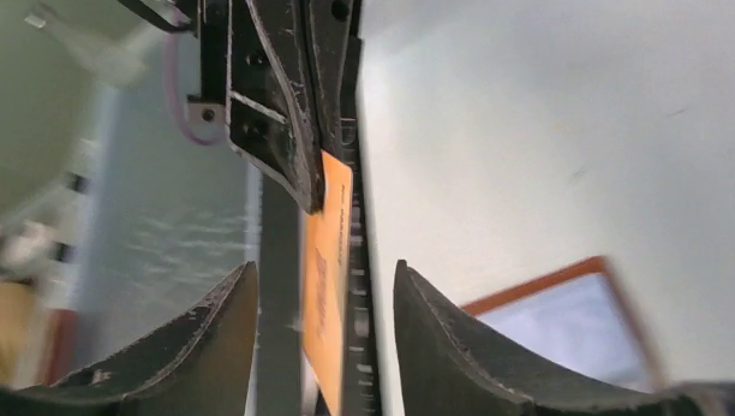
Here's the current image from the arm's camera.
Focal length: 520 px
**Pick the farther one: pixel x=268, y=415 or pixel x=174, y=135. Tell me briefly.**
That would be pixel x=174, y=135.

**Distance of pixel x=34, y=296 from the lens? No need to be exact. Tell me briefly.**
Close to 0.75 m.

**Depth reading at pixel x=563, y=192? No need to be exact. Tell me briefly.**
I'd estimate 0.37 m.

